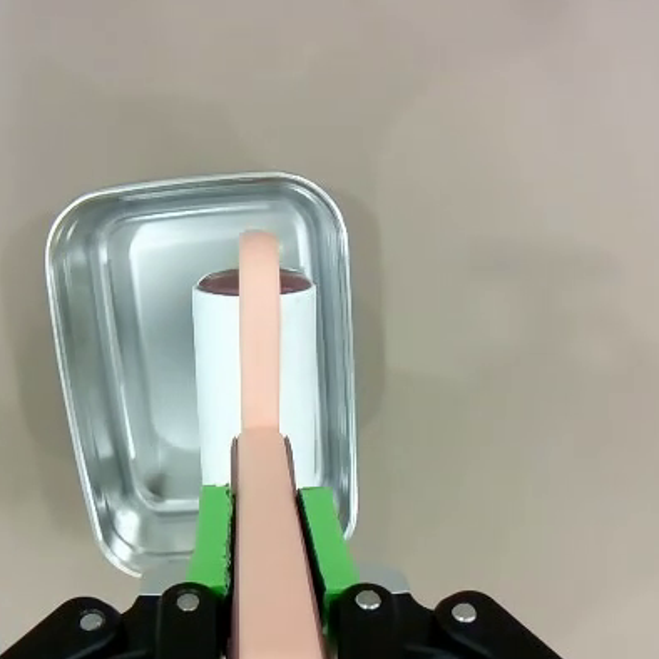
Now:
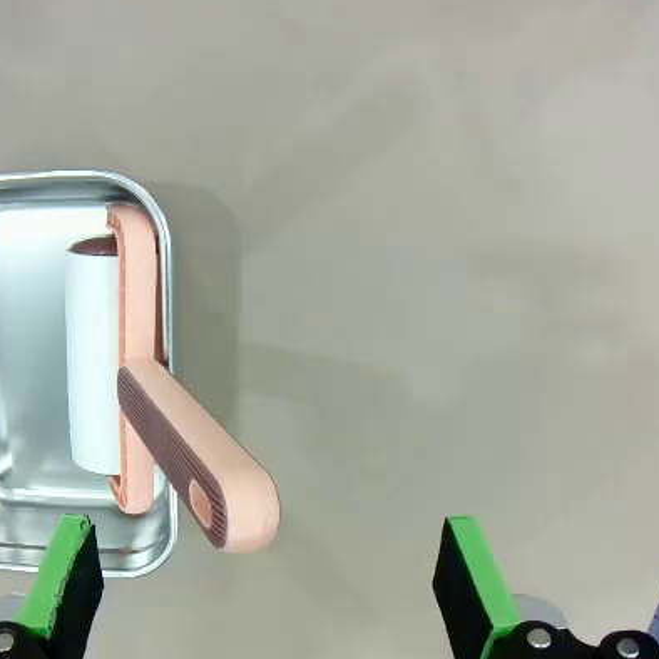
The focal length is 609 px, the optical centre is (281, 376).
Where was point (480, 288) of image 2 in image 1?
[588, 266]
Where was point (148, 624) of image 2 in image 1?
hidden
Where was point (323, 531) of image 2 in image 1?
[465, 507]
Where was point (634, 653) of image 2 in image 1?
on the gripper
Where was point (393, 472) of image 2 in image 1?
[525, 443]
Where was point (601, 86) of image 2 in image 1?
out of view
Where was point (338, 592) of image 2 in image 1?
[479, 567]
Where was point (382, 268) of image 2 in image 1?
[505, 255]
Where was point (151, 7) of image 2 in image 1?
[276, 25]
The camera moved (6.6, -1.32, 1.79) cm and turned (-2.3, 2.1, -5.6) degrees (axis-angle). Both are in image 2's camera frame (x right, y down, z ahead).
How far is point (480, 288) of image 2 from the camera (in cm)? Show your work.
In image 1: (588, 266)
Lens distortion: too large to triangulate
Estimated depth ≈ 29.5 cm
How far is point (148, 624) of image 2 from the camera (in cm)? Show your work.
In image 1: hidden, so can't triangulate
Estimated depth ≈ 35.2 cm
